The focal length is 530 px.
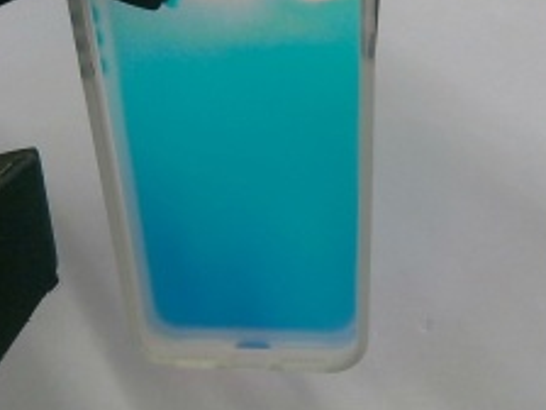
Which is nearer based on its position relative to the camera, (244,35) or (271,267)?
(244,35)

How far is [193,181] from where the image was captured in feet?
0.48

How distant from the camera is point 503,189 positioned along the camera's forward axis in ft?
0.87

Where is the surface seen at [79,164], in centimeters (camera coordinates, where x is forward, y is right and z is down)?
(30.8, -11.3, -2.4)

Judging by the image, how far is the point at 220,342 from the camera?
0.560 ft

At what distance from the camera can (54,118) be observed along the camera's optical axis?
33.4 cm

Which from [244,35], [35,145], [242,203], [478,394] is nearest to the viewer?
[244,35]

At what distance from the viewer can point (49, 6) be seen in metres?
0.41

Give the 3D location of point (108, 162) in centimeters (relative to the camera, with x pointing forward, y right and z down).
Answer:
(14.6, -4.6, -1.2)

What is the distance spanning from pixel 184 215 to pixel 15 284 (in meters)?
0.08

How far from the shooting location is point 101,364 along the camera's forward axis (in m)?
0.23

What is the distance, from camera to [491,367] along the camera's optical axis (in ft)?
0.71

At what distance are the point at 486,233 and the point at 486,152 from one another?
5.2cm

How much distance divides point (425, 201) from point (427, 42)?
0.13m

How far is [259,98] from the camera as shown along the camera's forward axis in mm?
135

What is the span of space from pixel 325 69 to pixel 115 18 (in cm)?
5.3

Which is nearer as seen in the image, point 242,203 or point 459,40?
point 242,203

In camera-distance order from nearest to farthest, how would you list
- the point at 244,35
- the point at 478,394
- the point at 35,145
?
the point at 244,35, the point at 478,394, the point at 35,145

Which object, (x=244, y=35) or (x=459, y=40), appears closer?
(x=244, y=35)

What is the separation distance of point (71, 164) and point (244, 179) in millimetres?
197

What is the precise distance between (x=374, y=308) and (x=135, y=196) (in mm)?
129

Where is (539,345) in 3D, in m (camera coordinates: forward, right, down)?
(0.218, 0.109, 0.057)

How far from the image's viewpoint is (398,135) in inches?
11.62
